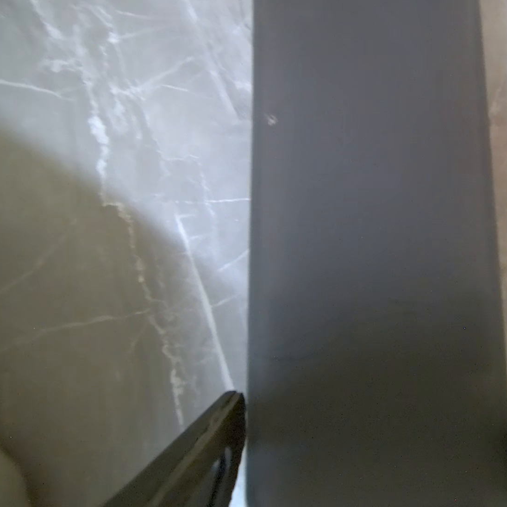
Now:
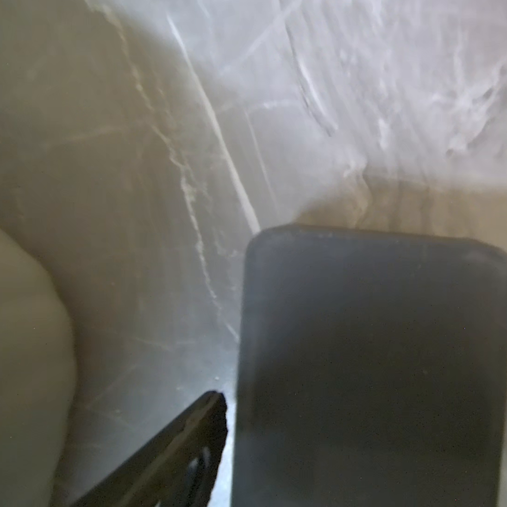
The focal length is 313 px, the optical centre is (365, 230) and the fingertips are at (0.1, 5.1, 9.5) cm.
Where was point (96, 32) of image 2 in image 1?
[106, 226]
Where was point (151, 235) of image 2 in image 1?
[134, 429]
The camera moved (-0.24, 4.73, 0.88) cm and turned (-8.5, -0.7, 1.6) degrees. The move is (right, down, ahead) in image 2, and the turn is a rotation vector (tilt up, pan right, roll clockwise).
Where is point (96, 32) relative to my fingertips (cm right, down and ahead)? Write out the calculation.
Match in image 1: (106, 226)
Lens distortion: small
Corrected for the turn = (106, 226) rotated by (8.5, 0.7, -1.6) degrees = (109, 187)
Parallax in y = 187 − 32 = 155 px
Pixels from centre = 187 − 230 = -43 px
Depth = (focal length × move down − pixels from centre × move ahead) ÷ parallax = (313 × 4.73 − (-43) × 0.88) ÷ 155 = (1480.49 − (-37.84)) ÷ 155 = 1518.33 ÷ 155 = 9.8 cm
Right of the camera ≈ -8.5 cm
Down from the camera ≈ -5.8 cm
Offset = (right, down, depth) − fingertips = (-8.5, -5.8, 9.8) − (0.1, 5.1, 9.5) = (-8.6, -10.9, 0.3) cm
Is that point where the fingertips would close? no
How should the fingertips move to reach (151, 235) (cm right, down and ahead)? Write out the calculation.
Match in image 1: (134, 429)
Lens distortion: small, but non-square pixels can throw off triangulation
Depth by eye ≈ 10.5 cm
Right of the camera = (x − centre x) × depth ÷ focal length = (151 − 365) × 10.5 ÷ 313 = -7.2 cm
Down from the camera = (y − centre y) × depth ÷ focal length = (235 − 230) × 10.5 ÷ 313 = 0.2 cm
Offset = (right, down, depth) − fingertips = (-7.2, 0.2, 10.5) − (0.1, 5.1, 9.5) = (-7.3, -4.9, 1.0) cm
Is that point where the fingertips would close? no
